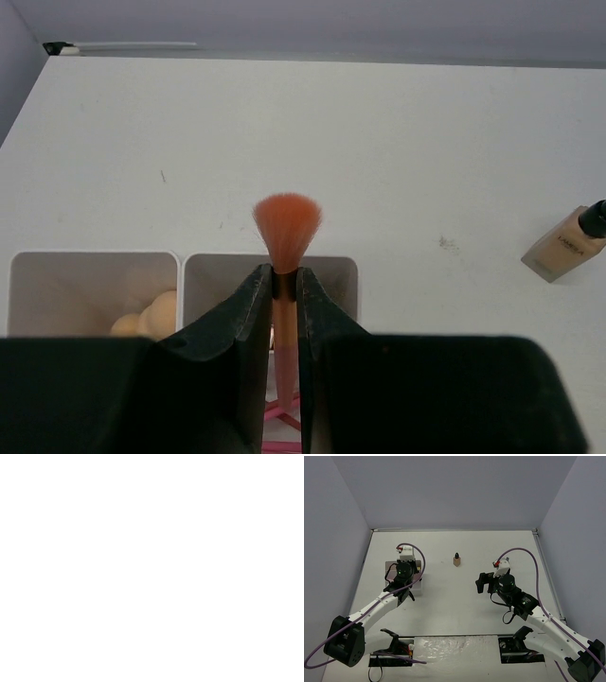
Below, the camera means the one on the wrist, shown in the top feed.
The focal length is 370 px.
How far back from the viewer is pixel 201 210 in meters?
0.368

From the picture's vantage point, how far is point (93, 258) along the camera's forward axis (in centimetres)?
20.6

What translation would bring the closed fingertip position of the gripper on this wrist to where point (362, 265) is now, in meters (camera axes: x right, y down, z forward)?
(0.063, 0.013, 0.189)

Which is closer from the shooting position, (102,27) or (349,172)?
(349,172)

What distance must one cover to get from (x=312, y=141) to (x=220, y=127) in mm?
107

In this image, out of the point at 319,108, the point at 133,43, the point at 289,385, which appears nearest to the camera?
the point at 289,385

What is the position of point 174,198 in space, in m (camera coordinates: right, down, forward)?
(-0.128, -0.035, 0.376)

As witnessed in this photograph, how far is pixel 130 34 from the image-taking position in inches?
19.64

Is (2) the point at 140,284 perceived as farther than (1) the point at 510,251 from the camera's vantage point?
No

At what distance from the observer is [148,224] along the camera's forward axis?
361 mm

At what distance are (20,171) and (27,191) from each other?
31 mm

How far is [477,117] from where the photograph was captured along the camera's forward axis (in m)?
0.424

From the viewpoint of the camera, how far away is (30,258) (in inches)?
7.98

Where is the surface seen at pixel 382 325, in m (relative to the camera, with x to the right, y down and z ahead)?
(0.070, 0.078, 0.312)

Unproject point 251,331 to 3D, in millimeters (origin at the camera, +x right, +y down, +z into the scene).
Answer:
(-11, 23, 85)

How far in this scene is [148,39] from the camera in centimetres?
50.5

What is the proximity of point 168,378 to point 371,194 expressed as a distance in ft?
1.145

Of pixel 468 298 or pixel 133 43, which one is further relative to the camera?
pixel 133 43

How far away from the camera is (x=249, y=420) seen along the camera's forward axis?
0.084 meters

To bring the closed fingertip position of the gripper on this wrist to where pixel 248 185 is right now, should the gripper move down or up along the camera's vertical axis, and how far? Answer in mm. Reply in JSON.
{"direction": "up", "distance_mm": 66}

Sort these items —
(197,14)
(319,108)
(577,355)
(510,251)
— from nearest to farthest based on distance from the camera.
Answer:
1. (577,355)
2. (510,251)
3. (319,108)
4. (197,14)

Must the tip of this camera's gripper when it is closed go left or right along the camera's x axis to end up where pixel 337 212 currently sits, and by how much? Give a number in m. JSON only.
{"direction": "right", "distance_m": 0.043}

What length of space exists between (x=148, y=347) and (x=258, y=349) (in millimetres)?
64

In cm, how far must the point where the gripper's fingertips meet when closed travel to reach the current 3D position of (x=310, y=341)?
7.3

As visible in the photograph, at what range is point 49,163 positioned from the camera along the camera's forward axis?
0.400 meters

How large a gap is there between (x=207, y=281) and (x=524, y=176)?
0.344m

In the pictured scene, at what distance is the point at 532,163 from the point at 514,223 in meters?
0.085
